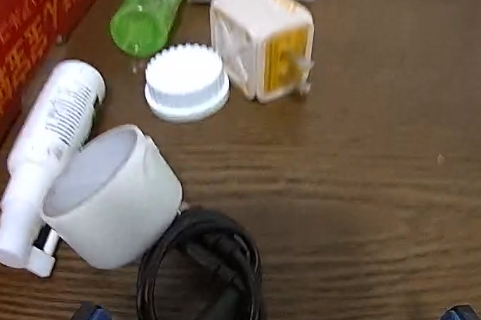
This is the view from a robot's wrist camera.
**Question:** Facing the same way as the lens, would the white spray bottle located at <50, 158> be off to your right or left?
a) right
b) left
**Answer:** b) left

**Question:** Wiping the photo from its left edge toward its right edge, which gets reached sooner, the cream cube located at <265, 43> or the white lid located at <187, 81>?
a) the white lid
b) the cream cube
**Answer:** a) the white lid

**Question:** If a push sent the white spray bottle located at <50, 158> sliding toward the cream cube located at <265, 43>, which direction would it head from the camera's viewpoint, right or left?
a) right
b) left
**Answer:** a) right

